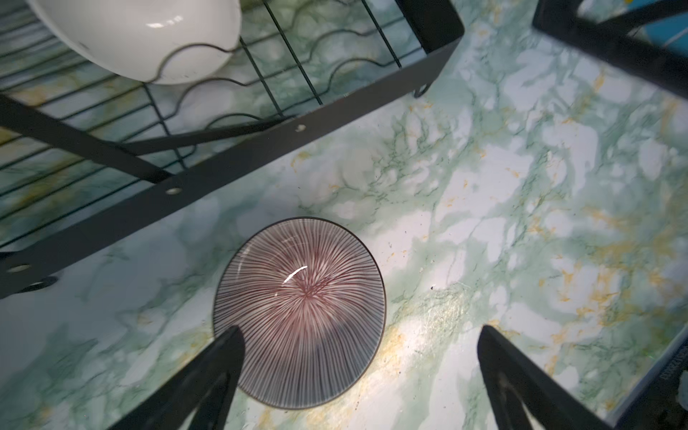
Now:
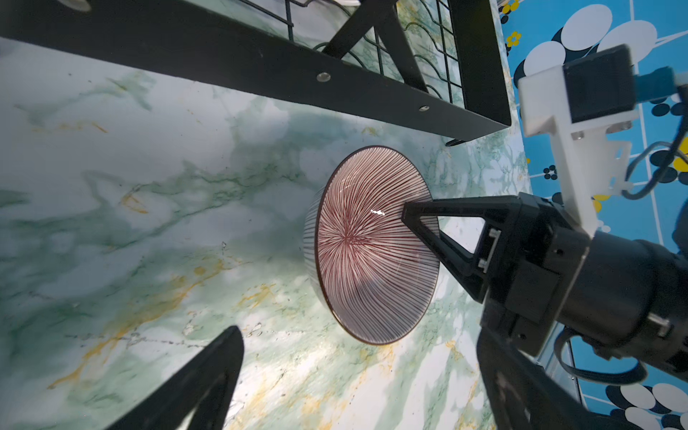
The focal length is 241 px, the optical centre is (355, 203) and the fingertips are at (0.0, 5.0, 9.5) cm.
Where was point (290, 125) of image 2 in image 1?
[221, 206]
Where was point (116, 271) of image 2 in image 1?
[149, 362]
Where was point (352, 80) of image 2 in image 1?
[196, 176]
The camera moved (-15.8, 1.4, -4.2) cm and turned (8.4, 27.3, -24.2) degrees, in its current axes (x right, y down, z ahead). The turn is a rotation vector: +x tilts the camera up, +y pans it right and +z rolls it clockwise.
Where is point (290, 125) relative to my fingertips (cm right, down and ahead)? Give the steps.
Same point in image 1: (221, 206)
Lens distortion: small
Corrected for the turn = (221, 206) rotated by (-8.4, -27.3, 24.2) degrees = (11, 133)
Disparity in x = 11 - 290 = -279 px
Pixels from centre = 11 - 355 = -344 px
Depth = (focal length * move right - pixels from centre * move ahead) / disparity = (241 * (-15.8) - (-344) * (-4.2)) / (-279) = (-3807.8 - 1444.8) / (-279) = -5252.6 / (-279) = 18.8 cm
Right of the camera ≈ -5.1 cm
Down from the camera ≈ -5.6 cm
Offset = (right, down, depth) - fingertips = (-5.1, -5.6, 18.8) - (0.0, 5.0, 9.5) = (-5.1, -10.6, 9.3) cm
Between the fingers? no
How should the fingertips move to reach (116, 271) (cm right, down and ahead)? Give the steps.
Same point in image 1: (149, 362)
Lens distortion: small
Corrected for the turn = (149, 362) rotated by (-8.4, -27.3, 24.2) degrees = (-549, 378)
Disparity in x = -549 - 116 = -665 px
Pixels from centre = -549 - 355 = -904 px
Depth = (focal length * move right - pixels from centre * move ahead) / disparity = (241 * (-15.8) - (-904) * (-4.2)) / (-665) = (-3807.8 - 3796.8) / (-665) = -7604.6 / (-665) = 11.4 cm
Right of the camera = (x - centre x) * depth / focal length = (116 - 355) * 11.4 / 241 = -11.3 cm
Down from the camera = (y - centre y) * depth / focal length = (271 - 203) * 11.4 / 241 = 3.2 cm
Offset = (right, down, depth) - fingertips = (-11.3, 3.2, 11.4) - (0.0, 5.0, 9.5) = (-11.3, -1.8, 1.9) cm
Between the fingers? no
